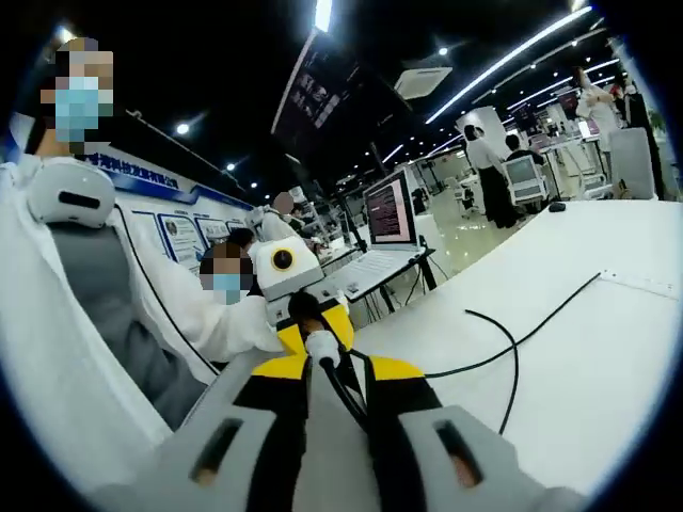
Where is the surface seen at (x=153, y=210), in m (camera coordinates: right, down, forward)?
(-1.812, -0.443, 1.552)

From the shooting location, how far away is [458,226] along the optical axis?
4.014 m

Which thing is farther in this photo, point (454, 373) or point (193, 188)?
point (193, 188)

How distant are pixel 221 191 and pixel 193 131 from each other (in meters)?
1.423

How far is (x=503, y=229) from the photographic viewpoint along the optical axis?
2.683m

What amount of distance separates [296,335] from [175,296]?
0.261 m

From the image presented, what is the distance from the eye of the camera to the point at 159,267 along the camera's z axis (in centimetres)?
28.8

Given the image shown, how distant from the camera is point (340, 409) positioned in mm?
326

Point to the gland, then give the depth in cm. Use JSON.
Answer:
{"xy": [319, 345], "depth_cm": 14.4}

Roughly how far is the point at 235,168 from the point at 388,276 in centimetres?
404.1

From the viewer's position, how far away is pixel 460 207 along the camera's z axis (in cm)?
435.0

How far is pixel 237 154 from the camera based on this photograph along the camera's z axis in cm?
327.2

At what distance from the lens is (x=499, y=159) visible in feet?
8.289

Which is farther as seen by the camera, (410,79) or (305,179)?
(410,79)

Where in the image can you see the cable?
(345, 397)

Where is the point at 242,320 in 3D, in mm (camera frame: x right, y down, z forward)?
(-148, 95, 303)

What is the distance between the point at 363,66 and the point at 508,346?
0.693 meters

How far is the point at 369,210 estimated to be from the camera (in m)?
0.895

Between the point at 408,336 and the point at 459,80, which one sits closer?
the point at 408,336
